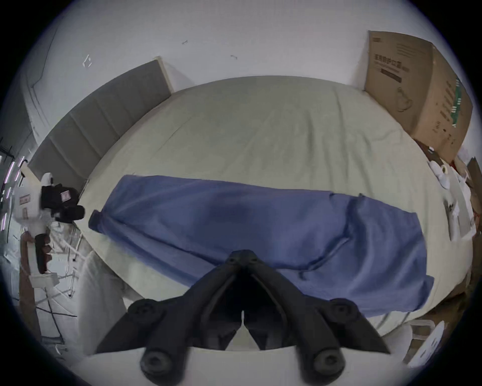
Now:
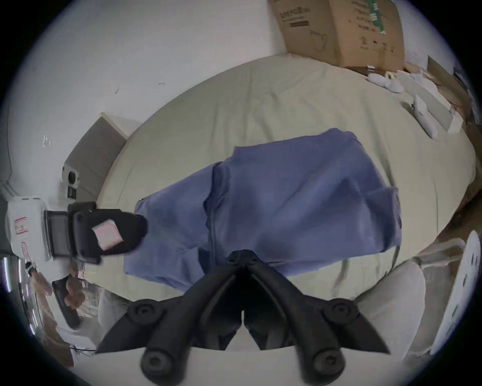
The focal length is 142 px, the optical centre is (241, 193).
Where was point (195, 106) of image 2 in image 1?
[276, 100]
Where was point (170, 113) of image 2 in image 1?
[238, 90]
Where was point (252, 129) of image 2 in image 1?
[352, 168]
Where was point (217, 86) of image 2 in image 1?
[298, 90]
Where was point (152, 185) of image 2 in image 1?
[217, 165]
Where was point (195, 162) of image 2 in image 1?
[291, 171]
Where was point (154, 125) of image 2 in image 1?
[215, 94]
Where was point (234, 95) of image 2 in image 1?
[324, 113]
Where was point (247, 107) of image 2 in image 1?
[343, 137]
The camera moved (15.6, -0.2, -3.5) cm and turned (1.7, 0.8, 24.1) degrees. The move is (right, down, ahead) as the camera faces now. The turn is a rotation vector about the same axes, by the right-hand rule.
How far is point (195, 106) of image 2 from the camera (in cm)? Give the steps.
Same point in image 1: (276, 100)
Lens distortion: too large to triangulate
Estimated depth ~ 48.0 cm
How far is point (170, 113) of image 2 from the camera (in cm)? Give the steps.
Same point in image 1: (238, 90)
Lens distortion: too large to triangulate
Estimated depth ~ 60.6 cm
